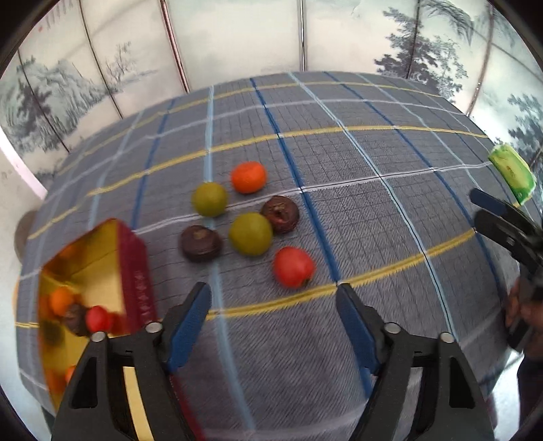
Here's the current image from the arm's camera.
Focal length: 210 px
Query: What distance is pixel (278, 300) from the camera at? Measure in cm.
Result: 16.5
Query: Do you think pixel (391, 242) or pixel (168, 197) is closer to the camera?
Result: pixel (391, 242)
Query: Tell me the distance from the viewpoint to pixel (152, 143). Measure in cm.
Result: 31.2
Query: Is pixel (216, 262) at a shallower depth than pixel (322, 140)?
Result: Yes
